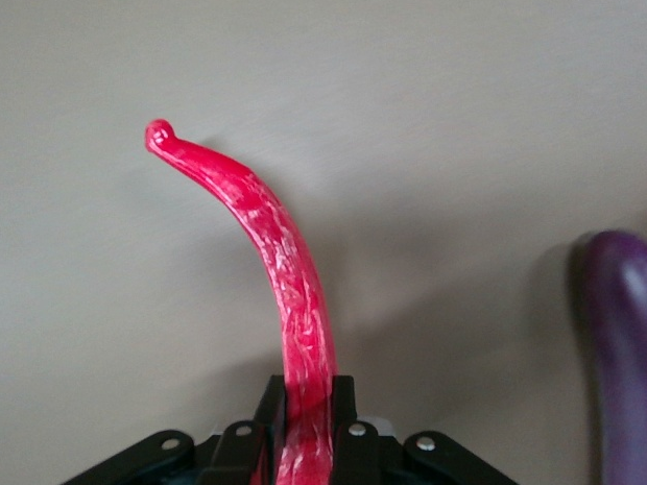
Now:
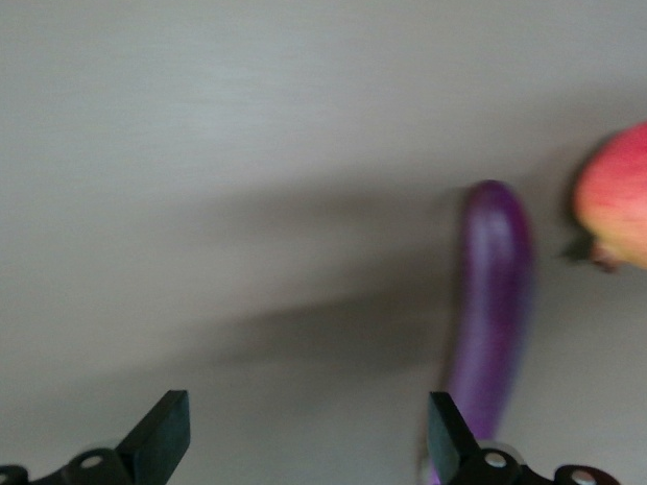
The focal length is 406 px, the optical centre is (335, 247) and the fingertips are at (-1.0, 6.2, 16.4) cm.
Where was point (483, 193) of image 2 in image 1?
[613, 246]
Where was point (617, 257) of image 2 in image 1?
out of view
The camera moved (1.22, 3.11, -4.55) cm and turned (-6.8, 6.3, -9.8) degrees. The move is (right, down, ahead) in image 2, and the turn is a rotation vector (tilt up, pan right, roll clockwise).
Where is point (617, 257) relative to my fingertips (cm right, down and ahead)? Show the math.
Same point in image 1: out of view, so can't triangulate
Depth by eye ~ 21.0 cm
Right of the camera ~ 14.8 cm
Down from the camera ~ 0.5 cm
Offset = (right, down, depth) - fingertips = (14.8, 0.5, 21.0) - (-1.0, 6.2, 16.4) = (15.8, -5.7, 4.6) cm
Is that point where the fingertips would close? no
